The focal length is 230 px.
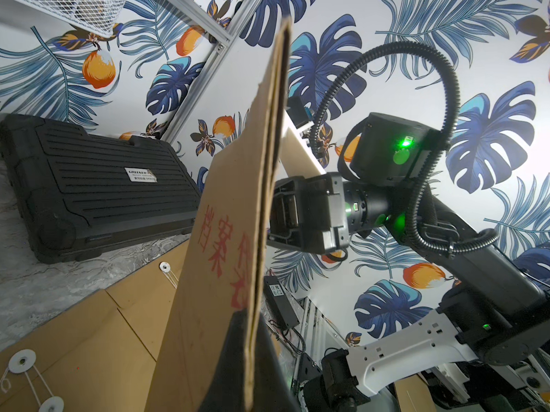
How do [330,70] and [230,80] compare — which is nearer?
[330,70]

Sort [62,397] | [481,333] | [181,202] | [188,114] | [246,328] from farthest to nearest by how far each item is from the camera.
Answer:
[188,114]
[181,202]
[481,333]
[62,397]
[246,328]

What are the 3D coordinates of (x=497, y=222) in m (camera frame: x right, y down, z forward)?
(0.551, 0.037, 0.647)

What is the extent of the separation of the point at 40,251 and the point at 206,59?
0.66 metres

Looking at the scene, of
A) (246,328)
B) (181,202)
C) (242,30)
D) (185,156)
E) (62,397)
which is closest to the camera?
(246,328)

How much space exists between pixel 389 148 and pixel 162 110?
2.439 ft

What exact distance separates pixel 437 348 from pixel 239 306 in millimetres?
475

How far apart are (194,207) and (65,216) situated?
0.893ft

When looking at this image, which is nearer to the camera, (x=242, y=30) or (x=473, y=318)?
(x=473, y=318)

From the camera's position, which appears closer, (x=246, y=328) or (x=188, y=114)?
(x=246, y=328)

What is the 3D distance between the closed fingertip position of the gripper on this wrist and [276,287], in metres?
0.64

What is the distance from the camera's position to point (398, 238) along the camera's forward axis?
0.29 metres

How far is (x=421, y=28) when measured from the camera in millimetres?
587

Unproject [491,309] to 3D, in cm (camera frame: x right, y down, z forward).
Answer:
(28.7, 13.0, 35.2)

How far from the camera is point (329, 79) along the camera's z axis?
2.181 feet

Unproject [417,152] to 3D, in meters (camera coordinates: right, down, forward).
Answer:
(0.136, -0.049, 0.239)

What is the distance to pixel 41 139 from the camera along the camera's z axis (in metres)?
0.37

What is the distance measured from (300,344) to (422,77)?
72.5 centimetres

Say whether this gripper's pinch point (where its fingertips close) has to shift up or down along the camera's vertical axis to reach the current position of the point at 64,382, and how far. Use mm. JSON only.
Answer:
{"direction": "down", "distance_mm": 166}

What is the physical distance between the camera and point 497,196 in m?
0.63

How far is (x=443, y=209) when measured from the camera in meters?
0.29

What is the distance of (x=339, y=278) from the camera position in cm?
80.0

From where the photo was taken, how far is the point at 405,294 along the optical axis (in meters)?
0.76

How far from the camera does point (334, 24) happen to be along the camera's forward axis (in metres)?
0.63

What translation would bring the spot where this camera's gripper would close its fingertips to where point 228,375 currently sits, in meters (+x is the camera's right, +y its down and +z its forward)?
(-0.002, -0.003, -0.033)

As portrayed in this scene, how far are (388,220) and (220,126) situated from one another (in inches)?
25.82

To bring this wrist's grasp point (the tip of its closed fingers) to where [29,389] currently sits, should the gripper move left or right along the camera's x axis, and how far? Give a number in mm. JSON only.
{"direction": "left", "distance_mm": 281}
